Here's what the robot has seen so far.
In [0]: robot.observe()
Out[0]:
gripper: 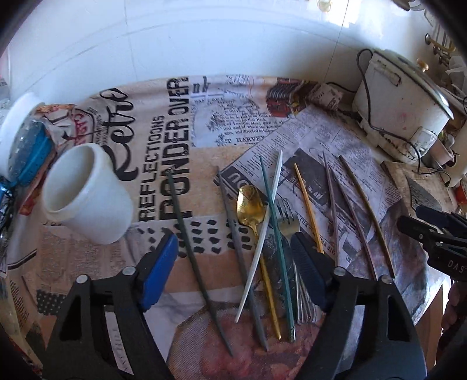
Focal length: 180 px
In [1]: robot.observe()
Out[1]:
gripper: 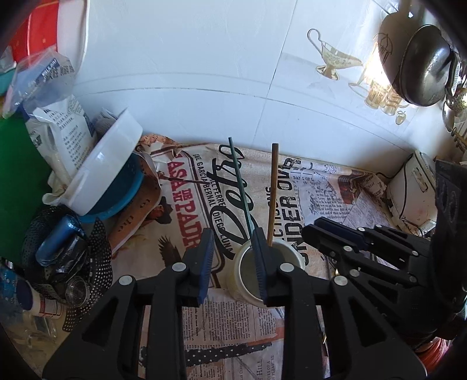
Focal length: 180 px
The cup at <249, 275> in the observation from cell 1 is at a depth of 20.6cm.
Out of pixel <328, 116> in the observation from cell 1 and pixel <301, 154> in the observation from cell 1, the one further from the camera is pixel <301, 154> in the observation from cell 1.
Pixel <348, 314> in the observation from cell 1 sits 4.6cm from the camera.
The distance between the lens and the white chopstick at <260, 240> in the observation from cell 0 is 18.7cm.
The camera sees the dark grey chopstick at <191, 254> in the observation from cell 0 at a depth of 17.9cm.
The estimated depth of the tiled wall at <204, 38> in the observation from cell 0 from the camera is 24.2cm.
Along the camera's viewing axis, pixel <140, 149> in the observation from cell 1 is 27.1cm out.
